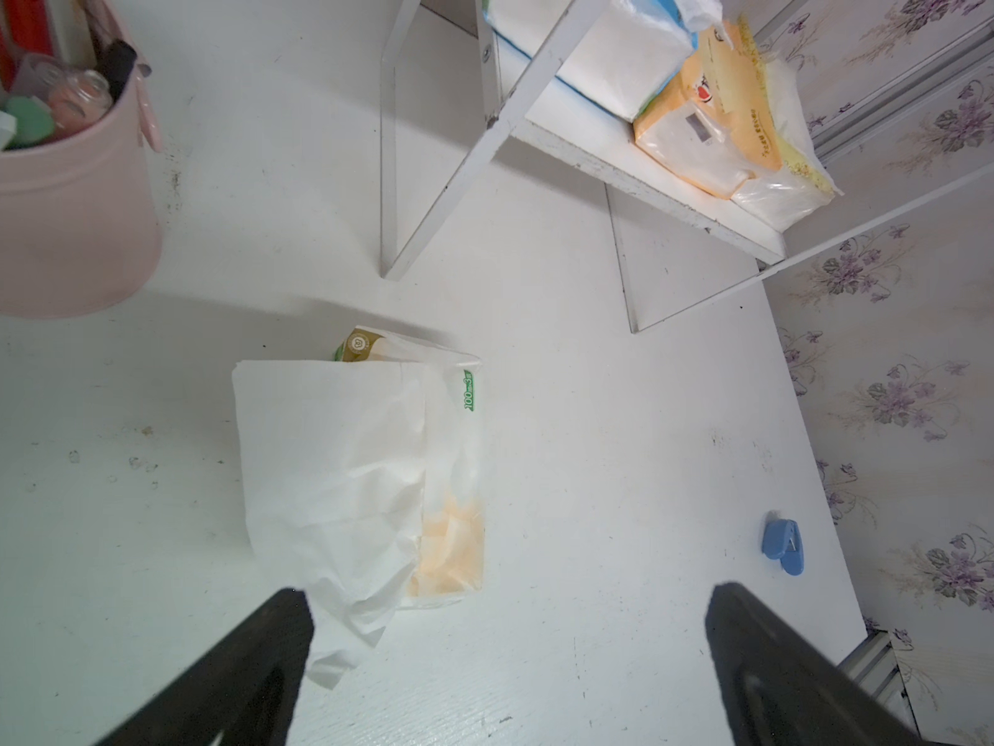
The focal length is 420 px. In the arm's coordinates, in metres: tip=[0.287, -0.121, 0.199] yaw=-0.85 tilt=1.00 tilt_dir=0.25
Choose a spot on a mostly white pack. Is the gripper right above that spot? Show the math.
Mostly white pack: pixel (453, 454)
Where the gripper would land: (350, 574)
Error right in the image ≈ 0.054 m
Error up in the image ≈ 0.060 m
Image right, in the arm's axes = (cos(yaw), sin(yaw)) = (cos(-0.85), sin(-0.85)) = (0.660, -0.751)
Image up, in the arm's axes = (-sin(yaw), cos(yaw)) = (0.751, 0.660)
Move = error right * image right + error up * image up = 0.054 * (0.660, -0.751) + 0.060 * (0.751, 0.660) = (0.081, -0.001) m
New position = tip + move = (0.287, -0.121) + (0.081, -0.001) = (0.368, -0.122) m
Distance to move = sqrt(0.081^2 + (-0.001)^2) = 0.081 m
Lined up (within 0.02 m)? 0.081 >= 0.02, so no
